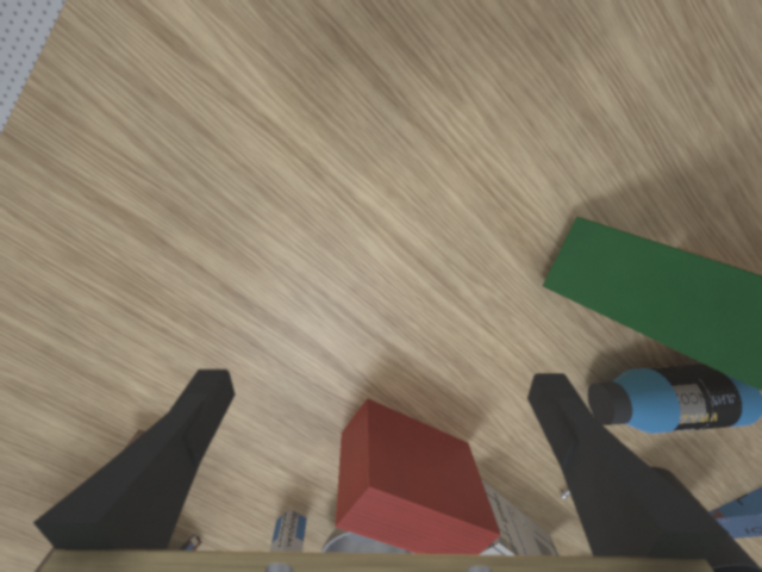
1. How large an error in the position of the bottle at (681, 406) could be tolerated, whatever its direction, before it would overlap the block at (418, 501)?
9.8 centimeters.
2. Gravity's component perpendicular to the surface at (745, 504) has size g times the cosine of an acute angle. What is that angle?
90°.
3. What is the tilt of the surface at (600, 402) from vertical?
0°.
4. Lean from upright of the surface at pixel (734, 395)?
48°.
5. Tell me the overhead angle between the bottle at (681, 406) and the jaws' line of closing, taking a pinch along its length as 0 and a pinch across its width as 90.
3°.
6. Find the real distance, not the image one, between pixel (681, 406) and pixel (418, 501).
18.9 centimeters.
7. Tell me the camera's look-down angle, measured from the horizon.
66°.
